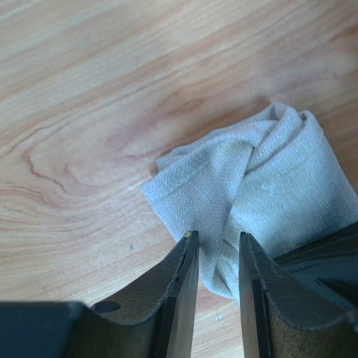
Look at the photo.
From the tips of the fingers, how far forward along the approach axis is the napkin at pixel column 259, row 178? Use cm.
2.0 centimeters
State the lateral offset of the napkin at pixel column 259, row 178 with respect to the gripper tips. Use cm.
1.7 centimeters right
